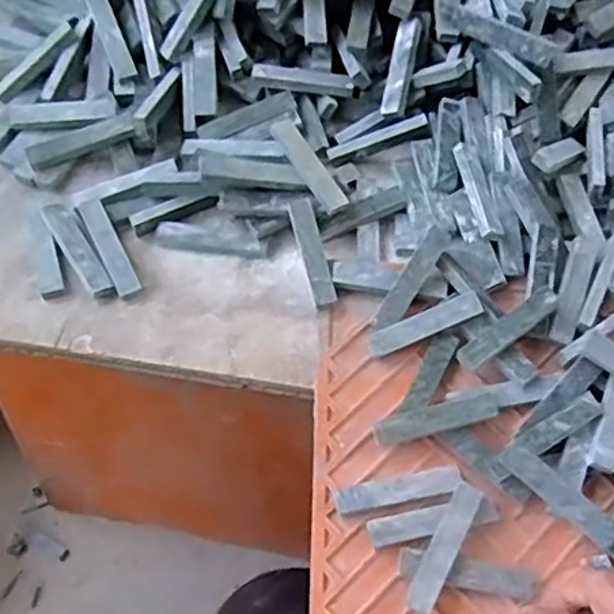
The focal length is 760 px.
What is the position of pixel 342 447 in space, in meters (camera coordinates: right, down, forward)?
(0.018, 0.071, 0.378)

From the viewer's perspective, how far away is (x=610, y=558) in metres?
0.34

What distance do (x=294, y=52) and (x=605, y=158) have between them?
0.20 m

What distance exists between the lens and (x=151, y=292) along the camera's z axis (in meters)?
0.42

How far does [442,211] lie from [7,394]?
1.334 ft

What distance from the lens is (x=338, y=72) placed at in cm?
46.7

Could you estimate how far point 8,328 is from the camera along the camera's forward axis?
1.327 ft

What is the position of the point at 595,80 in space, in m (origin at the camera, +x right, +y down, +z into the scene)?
(0.175, -0.137, 0.454)

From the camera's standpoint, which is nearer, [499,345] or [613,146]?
[499,345]

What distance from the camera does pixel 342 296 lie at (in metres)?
0.41

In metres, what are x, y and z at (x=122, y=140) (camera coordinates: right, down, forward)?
(-0.106, -0.096, 0.451)

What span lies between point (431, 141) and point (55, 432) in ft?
1.39

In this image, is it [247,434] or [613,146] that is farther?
[247,434]

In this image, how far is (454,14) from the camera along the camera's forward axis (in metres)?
0.44

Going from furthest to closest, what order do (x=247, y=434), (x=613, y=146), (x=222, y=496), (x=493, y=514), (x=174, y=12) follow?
(x=222, y=496) → (x=247, y=434) → (x=174, y=12) → (x=613, y=146) → (x=493, y=514)

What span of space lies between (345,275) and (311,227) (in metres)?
0.03

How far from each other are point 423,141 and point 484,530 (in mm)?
224

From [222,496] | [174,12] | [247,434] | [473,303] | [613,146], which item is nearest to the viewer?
[473,303]

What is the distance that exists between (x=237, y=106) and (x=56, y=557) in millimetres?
531

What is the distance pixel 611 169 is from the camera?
430 millimetres

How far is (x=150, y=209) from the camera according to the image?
1.410 feet

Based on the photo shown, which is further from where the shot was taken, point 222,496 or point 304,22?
point 222,496

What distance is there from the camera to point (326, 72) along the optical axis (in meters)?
0.47
